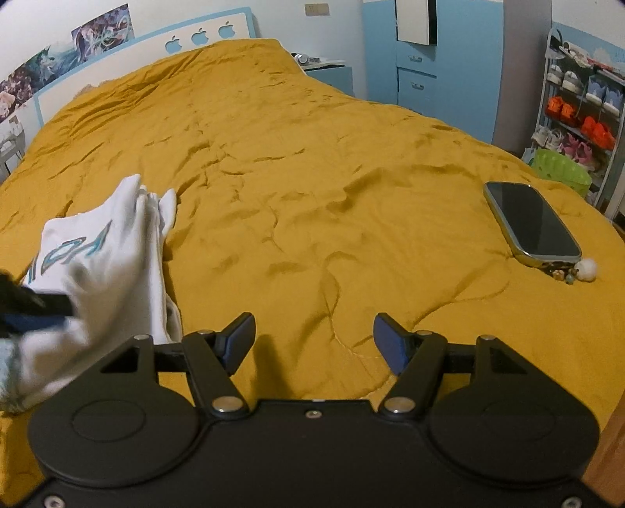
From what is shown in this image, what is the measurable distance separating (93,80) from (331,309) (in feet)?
6.502

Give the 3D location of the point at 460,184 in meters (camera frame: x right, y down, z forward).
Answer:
(0.164, -0.074, 0.286)

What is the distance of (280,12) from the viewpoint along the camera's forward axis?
1.409 meters

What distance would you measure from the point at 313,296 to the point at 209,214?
16.9 centimetres

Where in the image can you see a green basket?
(559,170)

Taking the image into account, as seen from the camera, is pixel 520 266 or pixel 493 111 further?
pixel 493 111

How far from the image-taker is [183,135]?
0.573 meters

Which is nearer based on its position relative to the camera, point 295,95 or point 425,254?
point 425,254

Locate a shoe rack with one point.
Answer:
[578, 113]

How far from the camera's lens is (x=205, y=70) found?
3.883ft

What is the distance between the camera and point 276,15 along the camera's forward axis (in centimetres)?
141.9

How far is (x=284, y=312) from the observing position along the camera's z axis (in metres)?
0.182

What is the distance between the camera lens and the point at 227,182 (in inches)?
14.21

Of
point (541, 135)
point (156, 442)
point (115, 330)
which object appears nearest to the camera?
point (156, 442)

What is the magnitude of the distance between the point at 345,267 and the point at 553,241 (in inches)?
7.52

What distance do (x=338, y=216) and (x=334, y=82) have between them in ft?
4.992

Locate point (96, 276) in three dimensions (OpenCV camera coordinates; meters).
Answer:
(-0.169, 0.020, 0.181)

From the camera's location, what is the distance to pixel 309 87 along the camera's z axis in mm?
823

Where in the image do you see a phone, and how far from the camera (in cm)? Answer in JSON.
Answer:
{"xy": [531, 223], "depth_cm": 21.2}

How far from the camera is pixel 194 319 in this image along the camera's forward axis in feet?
0.627
